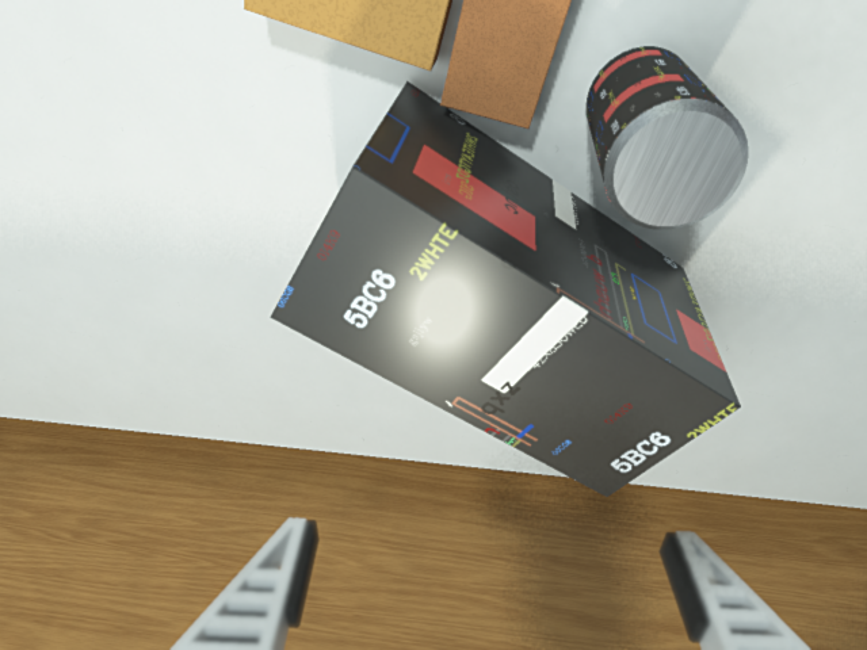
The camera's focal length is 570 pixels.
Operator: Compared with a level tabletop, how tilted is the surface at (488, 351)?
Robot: about 0 deg
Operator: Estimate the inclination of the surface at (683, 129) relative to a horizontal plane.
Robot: about 0 deg
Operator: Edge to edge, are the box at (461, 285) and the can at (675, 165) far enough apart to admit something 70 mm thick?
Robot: nope
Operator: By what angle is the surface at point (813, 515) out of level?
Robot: about 90 deg
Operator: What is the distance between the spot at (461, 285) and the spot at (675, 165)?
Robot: about 118 mm
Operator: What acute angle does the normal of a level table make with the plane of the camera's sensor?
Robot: about 52 deg
